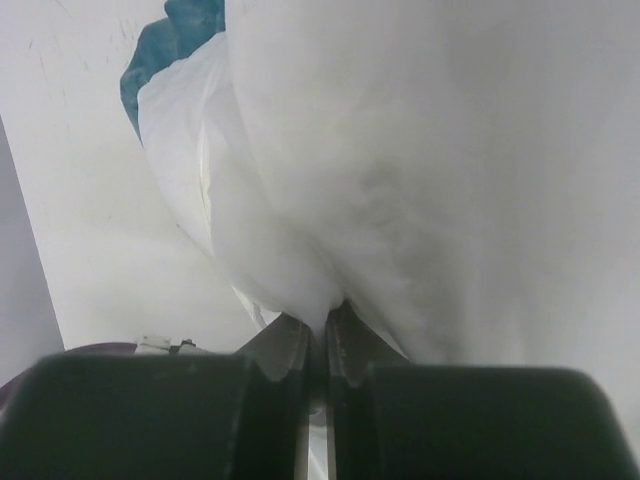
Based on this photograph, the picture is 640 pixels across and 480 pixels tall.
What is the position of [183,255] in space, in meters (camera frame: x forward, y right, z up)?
(0.443, -0.155, -0.015)

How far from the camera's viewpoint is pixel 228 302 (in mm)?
441

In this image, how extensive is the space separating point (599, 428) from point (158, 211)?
45.1 centimetres

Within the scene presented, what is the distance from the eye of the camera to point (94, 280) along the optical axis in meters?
0.512

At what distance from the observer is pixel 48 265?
0.551 m

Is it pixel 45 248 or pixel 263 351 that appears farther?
pixel 45 248

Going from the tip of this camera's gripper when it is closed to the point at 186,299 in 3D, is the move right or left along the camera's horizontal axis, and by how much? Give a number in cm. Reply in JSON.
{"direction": "left", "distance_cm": 15.7}

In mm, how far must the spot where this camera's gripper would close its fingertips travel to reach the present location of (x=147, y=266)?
375

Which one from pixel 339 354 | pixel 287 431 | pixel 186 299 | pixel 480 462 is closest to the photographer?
pixel 480 462

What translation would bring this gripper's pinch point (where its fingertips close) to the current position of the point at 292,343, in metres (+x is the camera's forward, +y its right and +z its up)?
(-0.063, -0.005, -0.005)

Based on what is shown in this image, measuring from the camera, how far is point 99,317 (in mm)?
540

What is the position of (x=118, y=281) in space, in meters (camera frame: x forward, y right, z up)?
(0.490, -0.254, -0.049)

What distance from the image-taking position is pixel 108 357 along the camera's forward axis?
1.38 inches

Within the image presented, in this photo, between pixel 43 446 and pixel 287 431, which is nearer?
pixel 43 446

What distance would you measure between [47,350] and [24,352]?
3.3 cm

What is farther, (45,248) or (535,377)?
(45,248)

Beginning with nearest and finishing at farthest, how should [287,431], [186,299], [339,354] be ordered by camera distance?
[287,431]
[339,354]
[186,299]

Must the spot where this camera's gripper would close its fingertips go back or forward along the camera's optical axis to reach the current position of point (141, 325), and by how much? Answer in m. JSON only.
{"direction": "forward", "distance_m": 0.359}

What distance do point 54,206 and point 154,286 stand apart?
17.6 centimetres

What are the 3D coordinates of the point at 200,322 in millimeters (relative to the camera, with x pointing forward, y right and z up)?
(467, -143, -96)

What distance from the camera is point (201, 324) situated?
46.7cm

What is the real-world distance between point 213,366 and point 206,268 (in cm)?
42.0

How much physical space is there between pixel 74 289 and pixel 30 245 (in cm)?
12.1

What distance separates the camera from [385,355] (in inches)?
3.17

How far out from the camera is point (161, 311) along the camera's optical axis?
0.485 meters

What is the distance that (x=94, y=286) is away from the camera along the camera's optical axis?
0.518 metres

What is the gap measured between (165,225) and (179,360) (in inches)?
17.08
